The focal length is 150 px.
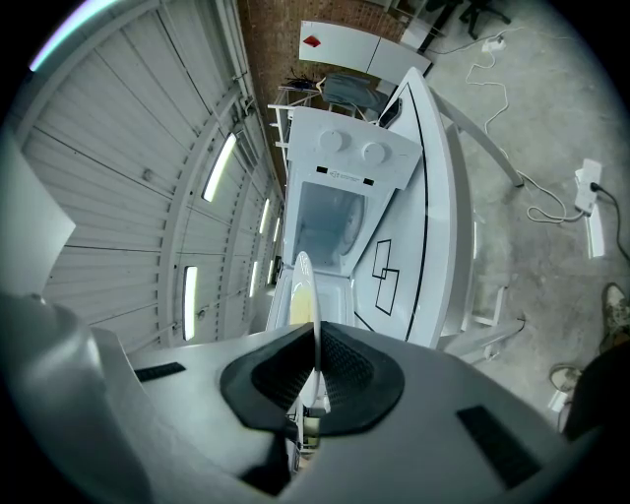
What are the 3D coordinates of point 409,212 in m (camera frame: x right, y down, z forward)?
(0.185, -0.083, 0.270)

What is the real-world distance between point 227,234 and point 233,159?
1754 mm

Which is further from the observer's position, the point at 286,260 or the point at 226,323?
the point at 226,323

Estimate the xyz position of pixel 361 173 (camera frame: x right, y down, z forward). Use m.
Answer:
(0.080, -0.147, 0.252)

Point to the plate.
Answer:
(300, 290)

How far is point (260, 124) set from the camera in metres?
2.682

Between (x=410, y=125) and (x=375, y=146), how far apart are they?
19.5 cm

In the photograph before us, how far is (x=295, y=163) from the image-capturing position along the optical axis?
10.67 inches

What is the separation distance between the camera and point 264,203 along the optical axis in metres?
4.271

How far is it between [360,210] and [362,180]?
139mm

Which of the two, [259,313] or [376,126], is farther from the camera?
[259,313]

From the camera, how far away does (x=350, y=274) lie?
0.515 m

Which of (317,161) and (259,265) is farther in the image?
(259,265)

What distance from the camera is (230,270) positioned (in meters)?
3.481

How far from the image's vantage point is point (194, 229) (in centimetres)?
210.8

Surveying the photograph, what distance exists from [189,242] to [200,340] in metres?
2.178

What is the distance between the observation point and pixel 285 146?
2.710 meters

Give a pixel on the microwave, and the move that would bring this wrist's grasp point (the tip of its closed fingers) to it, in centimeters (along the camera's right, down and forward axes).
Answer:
(340,187), offset (5.4, -19.6, 20.0)

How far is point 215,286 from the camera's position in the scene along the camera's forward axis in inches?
120.60
